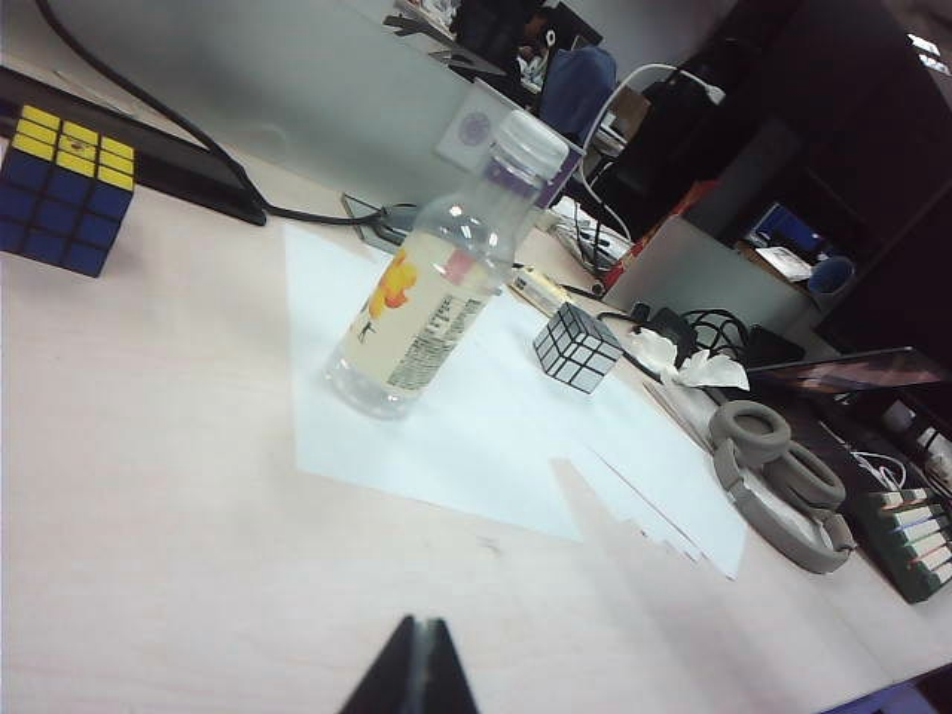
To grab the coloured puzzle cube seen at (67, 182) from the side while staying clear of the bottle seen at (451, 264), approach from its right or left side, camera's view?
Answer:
Left
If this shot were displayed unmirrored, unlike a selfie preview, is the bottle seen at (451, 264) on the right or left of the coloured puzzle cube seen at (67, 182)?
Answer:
Right
